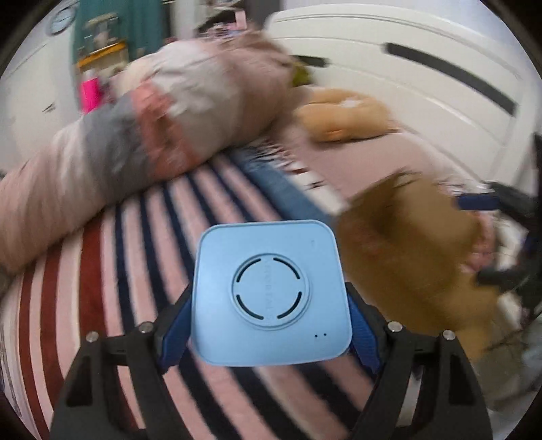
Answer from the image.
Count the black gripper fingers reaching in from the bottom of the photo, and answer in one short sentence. There are two black gripper fingers.
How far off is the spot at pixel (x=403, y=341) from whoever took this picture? I'd estimate 6.1 centimetres.
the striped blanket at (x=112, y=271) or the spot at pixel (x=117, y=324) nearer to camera The spot at pixel (x=117, y=324) is closer.
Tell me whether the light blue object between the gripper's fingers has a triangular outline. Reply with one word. No
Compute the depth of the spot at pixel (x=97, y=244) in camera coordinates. Maybe 35.6 centimetres.
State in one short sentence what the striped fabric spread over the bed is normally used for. It is normally used to keep someone warm in bed.
